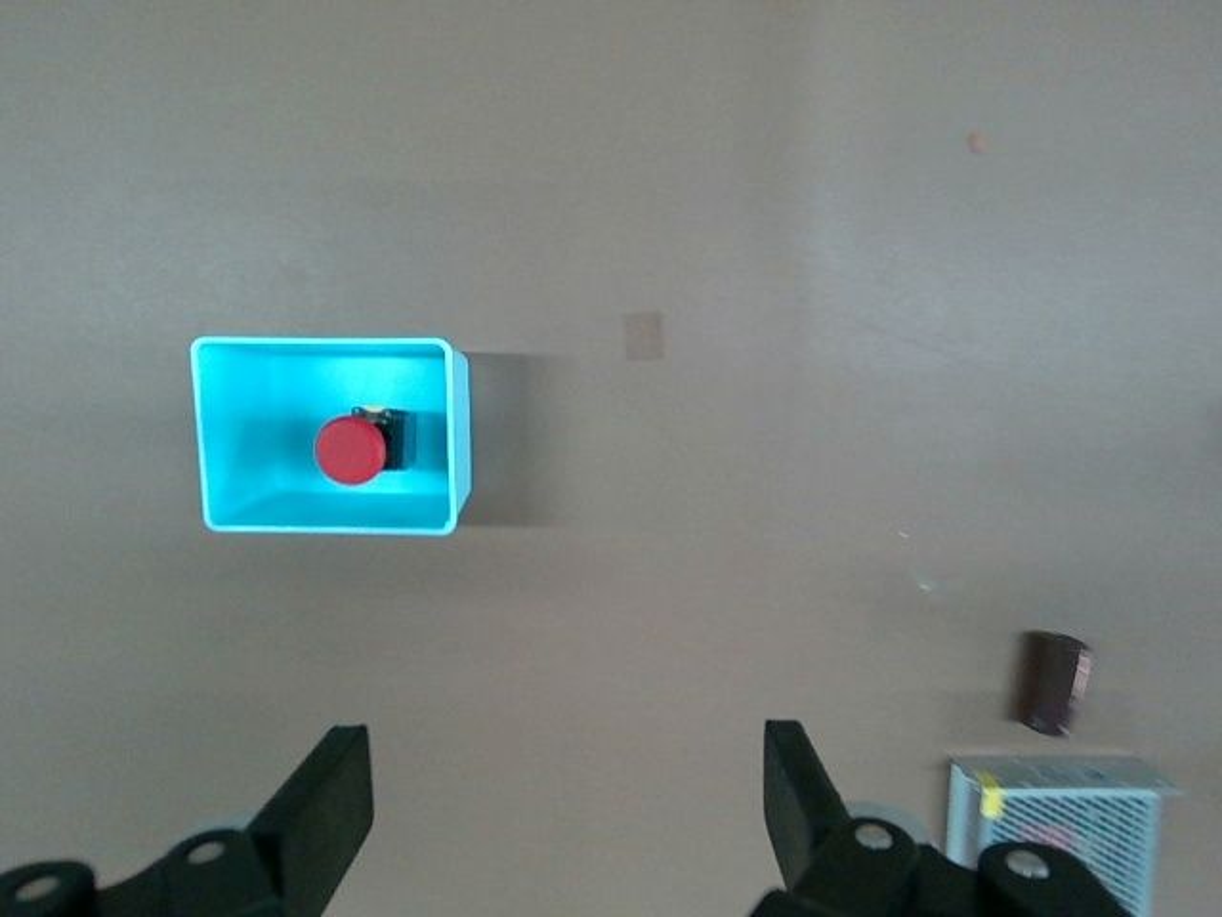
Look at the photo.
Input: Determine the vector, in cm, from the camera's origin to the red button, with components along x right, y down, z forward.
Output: [-14.4, -1.0, 39.9]
